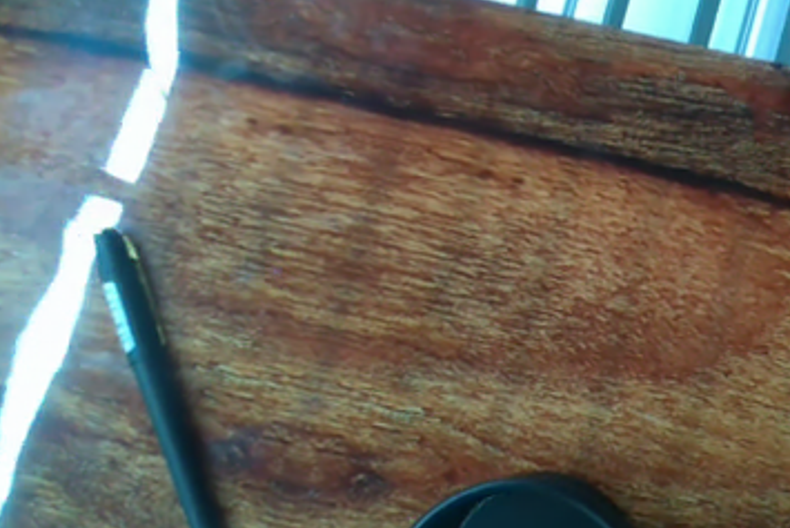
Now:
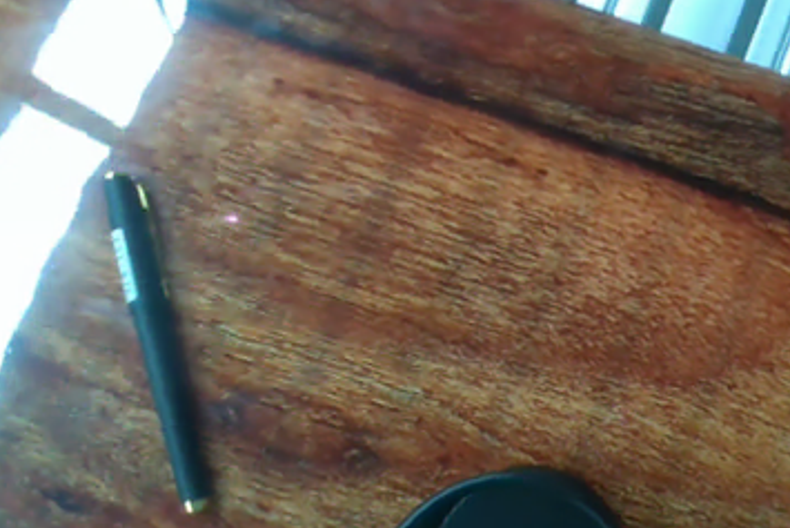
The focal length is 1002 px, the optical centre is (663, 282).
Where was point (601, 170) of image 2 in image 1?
[577, 172]
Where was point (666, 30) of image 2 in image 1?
[627, 26]
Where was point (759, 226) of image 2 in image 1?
[740, 210]
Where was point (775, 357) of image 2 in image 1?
[768, 340]
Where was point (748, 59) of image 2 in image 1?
[712, 45]
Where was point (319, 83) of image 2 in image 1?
[291, 118]
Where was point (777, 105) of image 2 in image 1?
[745, 89]
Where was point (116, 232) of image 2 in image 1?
[108, 285]
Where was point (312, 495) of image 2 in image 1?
[324, 523]
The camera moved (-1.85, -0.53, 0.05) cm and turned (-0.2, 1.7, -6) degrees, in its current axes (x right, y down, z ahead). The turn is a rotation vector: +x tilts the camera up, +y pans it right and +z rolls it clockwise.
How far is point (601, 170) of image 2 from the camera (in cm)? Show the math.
In image 1: (577, 172)
Lens distortion: small
Corrected for the turn = (577, 172) rotated by (0.2, -1.7, 6) degrees = (559, 158)
Disparity in x = 559 − 601 = -42 px
Pixels from centre = 559 − 663 = -104 px
Depth = (focal length × move right − pixels from centre × move ahead) / disparity = (1002 × (-1.85) − (-104) × 0.05) / (-42) = (-1853.7 − (-5.2)) / (-42) = -1848.5 / (-42) = 44.0 cm
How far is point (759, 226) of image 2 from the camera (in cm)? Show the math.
In image 1: (740, 210)
Lens distortion: small
Corrected for the turn = (740, 210) rotated by (0.2, -1.7, 6) degrees = (717, 214)
Disparity in x = 717 − 759 = -42 px
Pixels from centre = 717 − 663 = 54 px
Depth = (focal length × move right − pixels from centre × move ahead) / disparity = (1002 × (-1.85) − 54 × 0.05) / (-42) = (-1853.7 − 2.7) / (-42) = -1856.4 / (-42) = 44.2 cm
